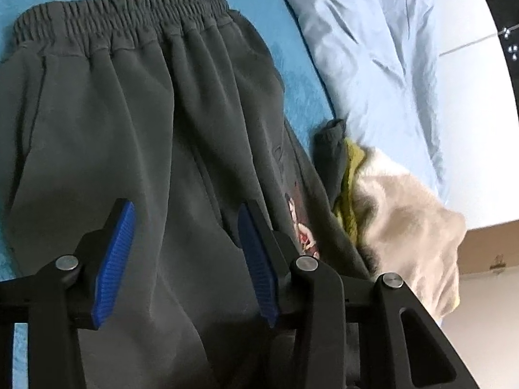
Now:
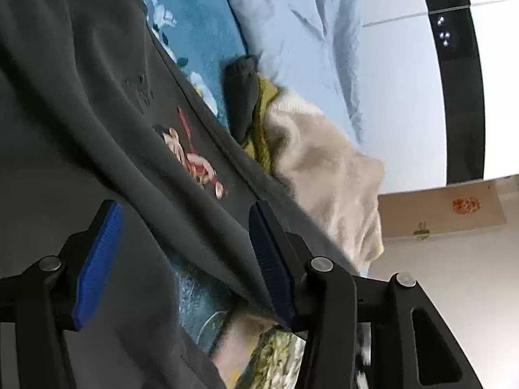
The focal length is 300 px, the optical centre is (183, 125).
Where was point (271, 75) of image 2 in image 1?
[358, 137]
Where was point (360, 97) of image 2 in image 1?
[440, 136]
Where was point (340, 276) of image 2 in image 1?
on the gripper
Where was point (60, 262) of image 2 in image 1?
on the gripper
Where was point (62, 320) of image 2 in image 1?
on the gripper
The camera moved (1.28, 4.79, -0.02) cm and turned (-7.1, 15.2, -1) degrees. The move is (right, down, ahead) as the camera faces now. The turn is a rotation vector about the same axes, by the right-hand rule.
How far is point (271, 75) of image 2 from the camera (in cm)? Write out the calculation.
Match in image 1: (358, 137)
Lens distortion: too large to triangulate
Estimated depth ≈ 45.9 cm
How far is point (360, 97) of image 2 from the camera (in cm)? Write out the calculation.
Match in image 1: (440, 136)
Lens distortion: too large to triangulate
Estimated depth ≈ 99.7 cm
